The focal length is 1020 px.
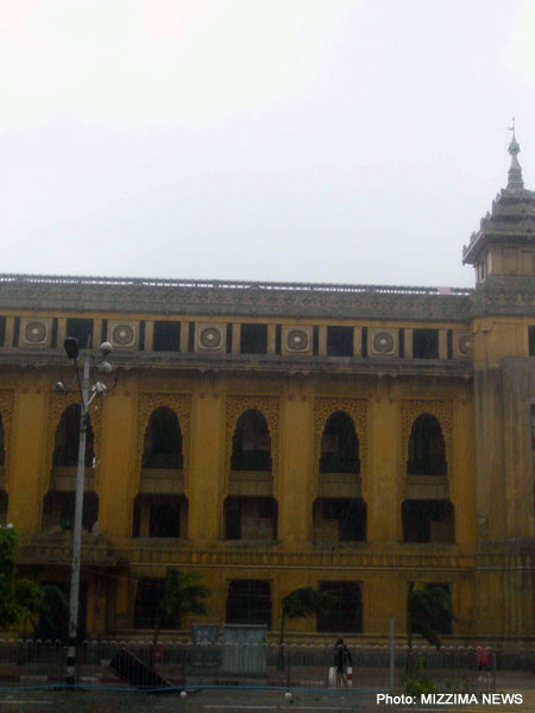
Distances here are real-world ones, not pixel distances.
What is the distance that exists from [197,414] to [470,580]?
13758 mm

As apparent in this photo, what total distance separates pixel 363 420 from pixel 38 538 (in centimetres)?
1479

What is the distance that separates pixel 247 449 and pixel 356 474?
503cm

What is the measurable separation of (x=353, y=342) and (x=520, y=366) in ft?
24.0

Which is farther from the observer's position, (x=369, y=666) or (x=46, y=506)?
(x=46, y=506)

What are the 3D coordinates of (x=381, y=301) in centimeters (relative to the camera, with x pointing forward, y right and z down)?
(4584, 512, -249)

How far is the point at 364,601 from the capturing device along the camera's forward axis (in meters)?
43.2

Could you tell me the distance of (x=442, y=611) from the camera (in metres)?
37.4

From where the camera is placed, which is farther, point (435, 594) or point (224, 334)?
point (224, 334)

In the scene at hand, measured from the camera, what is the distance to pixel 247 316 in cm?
4547

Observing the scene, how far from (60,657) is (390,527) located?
61.1 feet

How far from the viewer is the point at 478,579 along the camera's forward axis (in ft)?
140

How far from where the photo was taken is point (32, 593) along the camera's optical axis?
3186 centimetres

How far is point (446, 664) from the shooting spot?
30.5 m

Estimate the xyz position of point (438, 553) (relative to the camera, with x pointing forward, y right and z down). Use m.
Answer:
(43.59, 7.32, 8.44)

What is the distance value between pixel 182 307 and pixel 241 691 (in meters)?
20.7

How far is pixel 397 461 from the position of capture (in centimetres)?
4450

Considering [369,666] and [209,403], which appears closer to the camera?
[369,666]

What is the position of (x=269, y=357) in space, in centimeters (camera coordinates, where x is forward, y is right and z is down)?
(4484, 8, 3)

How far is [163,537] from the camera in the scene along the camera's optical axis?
1773 inches

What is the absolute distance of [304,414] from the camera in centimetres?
4497
